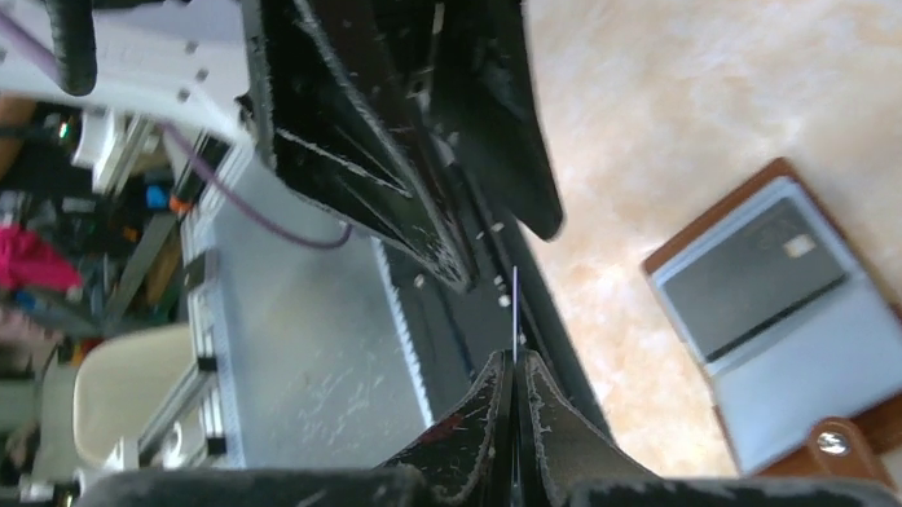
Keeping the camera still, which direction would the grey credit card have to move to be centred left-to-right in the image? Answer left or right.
left
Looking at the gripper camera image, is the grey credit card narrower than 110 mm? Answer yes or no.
yes
